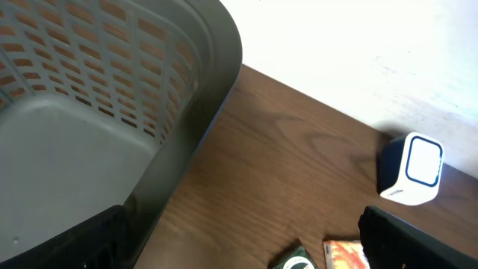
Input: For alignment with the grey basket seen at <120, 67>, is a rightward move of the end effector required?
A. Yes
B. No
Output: B
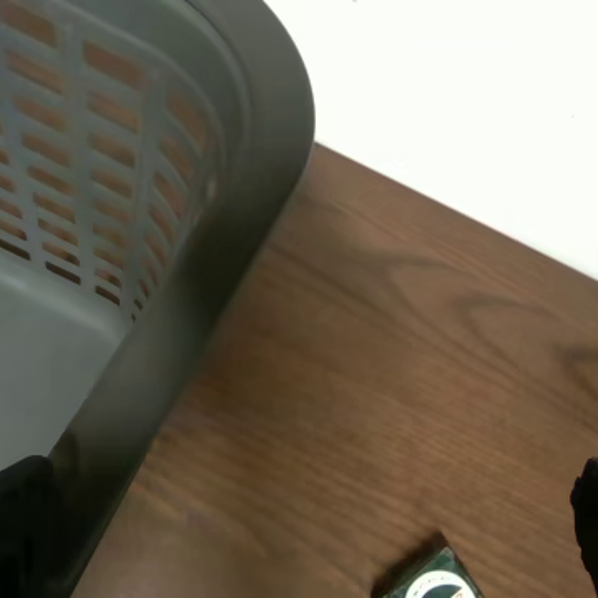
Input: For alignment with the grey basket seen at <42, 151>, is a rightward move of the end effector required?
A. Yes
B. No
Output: B
